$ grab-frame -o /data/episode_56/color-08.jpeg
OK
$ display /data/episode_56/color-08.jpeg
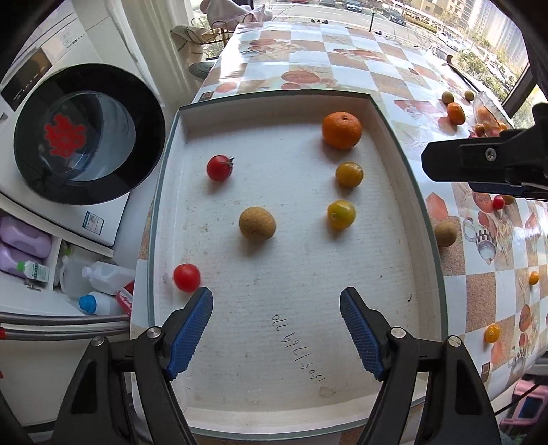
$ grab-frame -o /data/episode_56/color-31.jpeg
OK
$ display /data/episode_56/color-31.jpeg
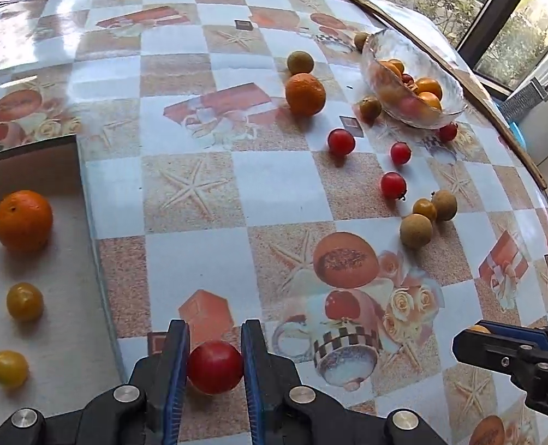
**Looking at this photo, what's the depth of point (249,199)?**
The camera sees point (249,199) at a depth of 232 millimeters.

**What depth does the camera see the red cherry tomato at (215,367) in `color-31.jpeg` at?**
The distance between the lens and the red cherry tomato at (215,367) in `color-31.jpeg` is 106 millimeters.

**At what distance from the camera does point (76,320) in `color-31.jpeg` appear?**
Point (76,320) in `color-31.jpeg` sits 160 millimeters from the camera.

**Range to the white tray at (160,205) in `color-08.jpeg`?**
The distance between the camera and the white tray at (160,205) in `color-08.jpeg` comes out to 149 millimeters.

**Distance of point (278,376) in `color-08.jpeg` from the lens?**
Seen from the camera, point (278,376) in `color-08.jpeg` lies at a depth of 131 millimeters.

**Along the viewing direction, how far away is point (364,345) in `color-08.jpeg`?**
The range from the camera to point (364,345) in `color-08.jpeg` is 76 millimeters.

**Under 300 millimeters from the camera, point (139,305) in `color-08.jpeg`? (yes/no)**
yes

